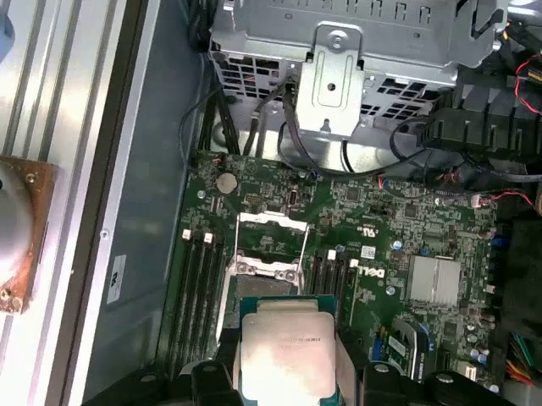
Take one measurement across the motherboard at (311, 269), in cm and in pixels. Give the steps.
Physical span ~ 30.4 cm
Opposite edges: (173, 262), (487, 278)
Span in pixels = sqrt((487 - 173)**2 + (278 - 262)**2) = 314 px
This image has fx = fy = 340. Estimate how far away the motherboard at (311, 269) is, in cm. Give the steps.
Distance = focal length * physical span / span in pixels = 340 * 30.4 / 314 = 32.9 cm
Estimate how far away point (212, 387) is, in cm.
9.7
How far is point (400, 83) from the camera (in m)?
0.262
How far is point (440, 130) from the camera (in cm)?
25.9
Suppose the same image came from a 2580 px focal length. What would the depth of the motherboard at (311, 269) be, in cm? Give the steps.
Distance = focal length * physical span / span in pixels = 2580 * 30.4 / 314 = 249.8 cm
